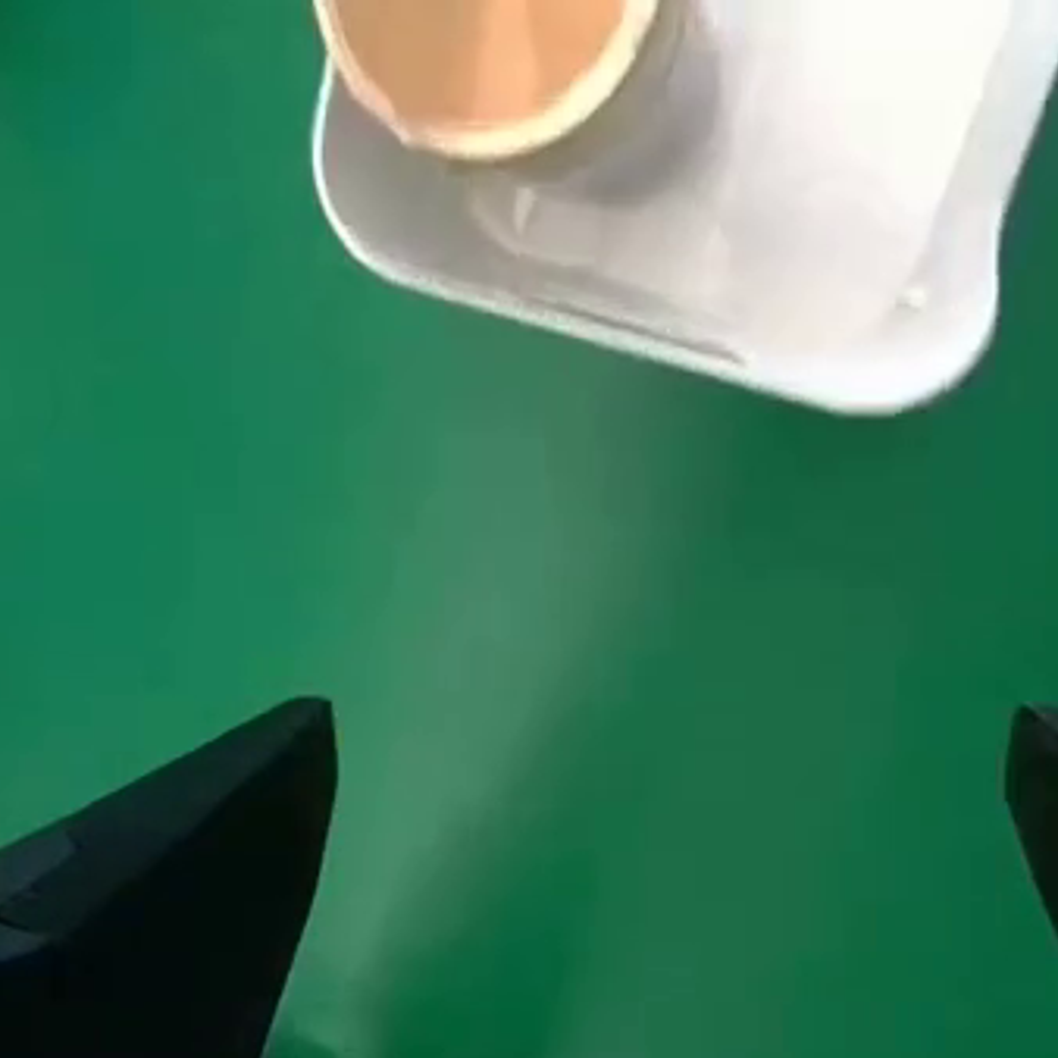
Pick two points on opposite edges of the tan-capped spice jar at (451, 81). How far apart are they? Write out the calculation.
Real span ~ 4.5 cm
Edge pixels: (349, 81), (621, 81)
Apparent span = 621 - 349 = 272 px
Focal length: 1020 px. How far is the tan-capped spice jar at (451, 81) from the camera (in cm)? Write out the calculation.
Distance from the camera = focal length * real span / apparent span = 1020 * 4.5 / 272 = 16.9 cm
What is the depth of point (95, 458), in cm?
32.4
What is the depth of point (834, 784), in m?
0.305
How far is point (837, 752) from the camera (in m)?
0.302
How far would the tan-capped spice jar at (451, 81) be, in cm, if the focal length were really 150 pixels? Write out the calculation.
Distance from the camera = focal length * real span / apparent span = 150 * 4.5 / 272 = 2.5 cm
